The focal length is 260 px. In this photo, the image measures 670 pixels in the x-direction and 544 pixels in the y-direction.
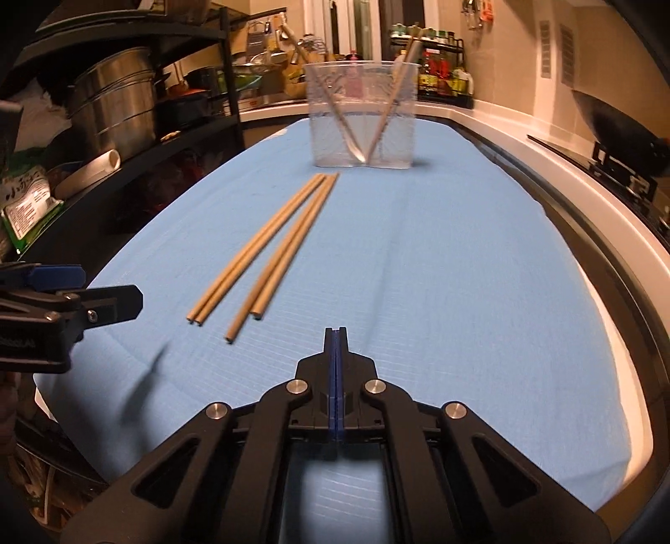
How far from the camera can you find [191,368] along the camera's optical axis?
0.121 metres

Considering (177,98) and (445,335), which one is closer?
(445,335)

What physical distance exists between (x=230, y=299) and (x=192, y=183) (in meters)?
0.757

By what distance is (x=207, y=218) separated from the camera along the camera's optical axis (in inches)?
9.98

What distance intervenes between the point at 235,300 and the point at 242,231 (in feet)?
0.291

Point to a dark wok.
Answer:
(619,129)

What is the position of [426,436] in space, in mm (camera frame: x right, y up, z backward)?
(27, -48, -61)

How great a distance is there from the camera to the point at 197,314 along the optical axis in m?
0.149

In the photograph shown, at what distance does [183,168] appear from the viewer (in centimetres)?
67.8

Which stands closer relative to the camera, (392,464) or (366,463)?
(392,464)

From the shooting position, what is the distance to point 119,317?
0.095 m

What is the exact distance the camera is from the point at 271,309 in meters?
0.152

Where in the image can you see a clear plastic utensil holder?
(362,114)

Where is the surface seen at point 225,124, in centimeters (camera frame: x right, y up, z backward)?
(-39.0, 53.9, -74.7)

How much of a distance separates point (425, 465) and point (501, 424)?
0.077 metres

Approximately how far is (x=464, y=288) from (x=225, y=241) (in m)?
0.197

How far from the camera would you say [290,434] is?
0.063 m

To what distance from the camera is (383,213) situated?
0.232 meters
